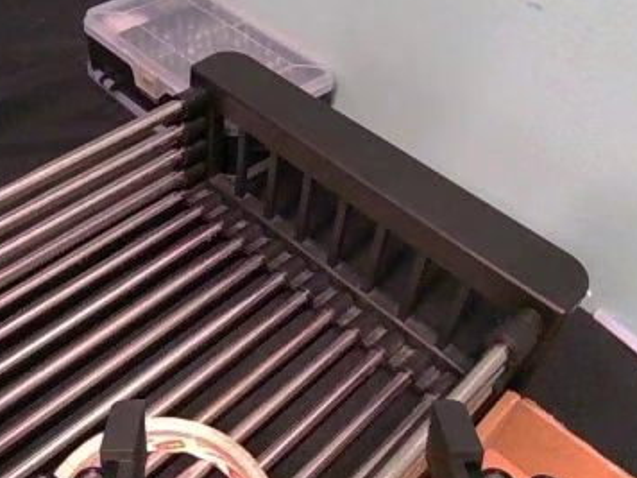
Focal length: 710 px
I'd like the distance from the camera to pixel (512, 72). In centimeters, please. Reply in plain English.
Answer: The camera sees pixel (512, 72) at a depth of 35.7 cm.
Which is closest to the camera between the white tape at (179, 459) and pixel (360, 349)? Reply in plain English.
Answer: Between the white tape at (179, 459) and pixel (360, 349), the one closer to the camera is the white tape at (179, 459).
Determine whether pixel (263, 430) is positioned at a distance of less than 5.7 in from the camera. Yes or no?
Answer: No
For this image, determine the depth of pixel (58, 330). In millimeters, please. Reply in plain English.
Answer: Looking through the camera, pixel (58, 330) is about 329 mm away.
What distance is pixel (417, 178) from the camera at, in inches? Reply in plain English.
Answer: Relative to the camera, pixel (417, 178) sits at a depth of 12.4 in.
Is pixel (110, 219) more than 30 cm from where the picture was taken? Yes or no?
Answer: Yes
